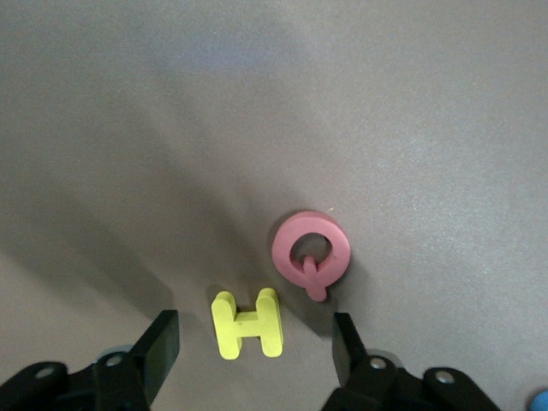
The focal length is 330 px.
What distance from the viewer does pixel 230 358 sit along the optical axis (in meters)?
0.154

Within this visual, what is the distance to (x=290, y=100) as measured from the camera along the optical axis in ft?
0.430

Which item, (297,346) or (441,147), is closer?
(441,147)

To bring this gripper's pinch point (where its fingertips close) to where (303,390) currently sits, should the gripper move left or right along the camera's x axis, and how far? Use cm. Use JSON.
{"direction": "right", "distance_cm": 2.4}

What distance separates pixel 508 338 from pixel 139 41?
20.5cm

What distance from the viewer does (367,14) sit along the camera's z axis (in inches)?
4.79

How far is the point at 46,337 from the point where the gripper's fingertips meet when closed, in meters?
0.106

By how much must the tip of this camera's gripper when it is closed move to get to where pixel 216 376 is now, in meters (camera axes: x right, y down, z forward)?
(-0.020, 0.022, 0.002)

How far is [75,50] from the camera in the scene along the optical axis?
130mm

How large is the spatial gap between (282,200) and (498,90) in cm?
9.4

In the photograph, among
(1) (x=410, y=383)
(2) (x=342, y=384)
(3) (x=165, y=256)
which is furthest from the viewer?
(3) (x=165, y=256)

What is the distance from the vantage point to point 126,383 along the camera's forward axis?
0.305 feet

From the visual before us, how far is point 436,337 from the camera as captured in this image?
0.155 m

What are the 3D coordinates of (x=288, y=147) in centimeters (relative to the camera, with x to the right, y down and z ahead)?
(0.5, -2.5, 13.6)

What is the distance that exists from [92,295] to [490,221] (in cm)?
18.4

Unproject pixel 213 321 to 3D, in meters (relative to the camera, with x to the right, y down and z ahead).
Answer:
(-0.030, 0.054, 0.159)

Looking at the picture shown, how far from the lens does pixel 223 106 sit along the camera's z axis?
5.24 inches

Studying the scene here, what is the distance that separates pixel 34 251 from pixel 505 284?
0.707 ft

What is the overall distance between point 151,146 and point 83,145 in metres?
0.030

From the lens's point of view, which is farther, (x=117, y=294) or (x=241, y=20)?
(x=117, y=294)

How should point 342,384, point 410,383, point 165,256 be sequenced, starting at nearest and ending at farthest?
1. point 410,383
2. point 342,384
3. point 165,256

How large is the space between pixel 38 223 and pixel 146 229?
0.166ft

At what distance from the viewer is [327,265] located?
0.141 m

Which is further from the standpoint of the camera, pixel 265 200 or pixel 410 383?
pixel 265 200

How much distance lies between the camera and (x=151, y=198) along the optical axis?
144 mm

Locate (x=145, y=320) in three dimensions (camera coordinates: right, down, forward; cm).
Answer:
(-6.4, 5.4, 16.0)

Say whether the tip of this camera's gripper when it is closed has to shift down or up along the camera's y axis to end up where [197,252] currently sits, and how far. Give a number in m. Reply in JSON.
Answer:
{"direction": "up", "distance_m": 0.043}
